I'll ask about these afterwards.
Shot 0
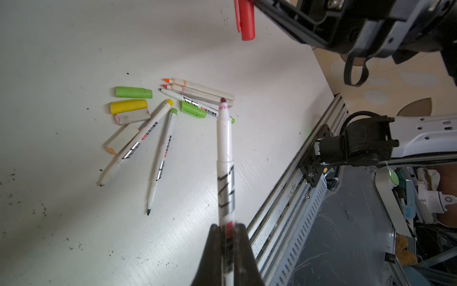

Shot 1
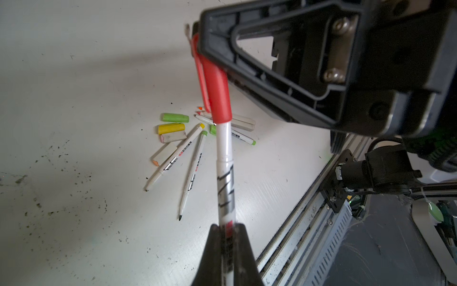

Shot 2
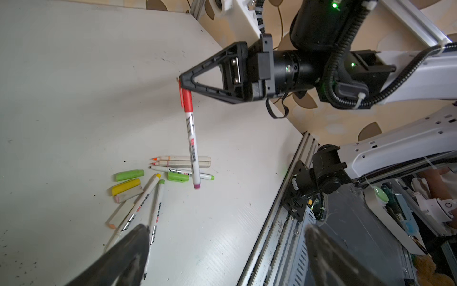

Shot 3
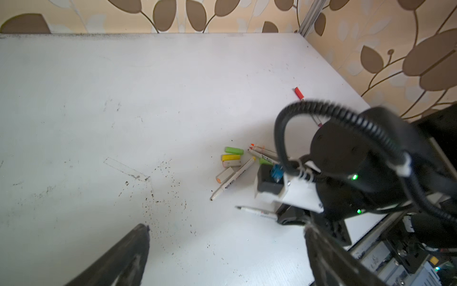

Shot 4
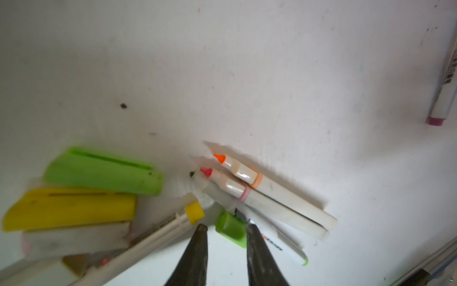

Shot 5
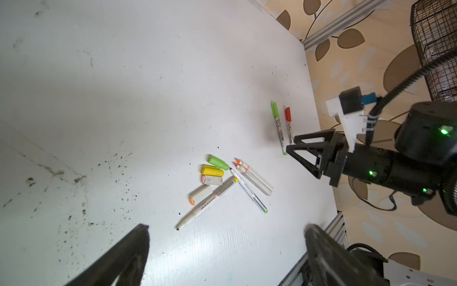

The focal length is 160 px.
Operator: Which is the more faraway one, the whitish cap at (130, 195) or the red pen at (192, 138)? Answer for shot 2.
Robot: the whitish cap
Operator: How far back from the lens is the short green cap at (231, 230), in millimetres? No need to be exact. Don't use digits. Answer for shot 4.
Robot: ninety-eight millimetres
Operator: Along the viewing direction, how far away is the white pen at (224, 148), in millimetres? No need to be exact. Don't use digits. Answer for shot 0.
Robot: eighty-four millimetres
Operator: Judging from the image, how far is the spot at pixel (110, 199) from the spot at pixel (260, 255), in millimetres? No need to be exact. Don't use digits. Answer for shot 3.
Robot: two hundred sixty-eight millimetres
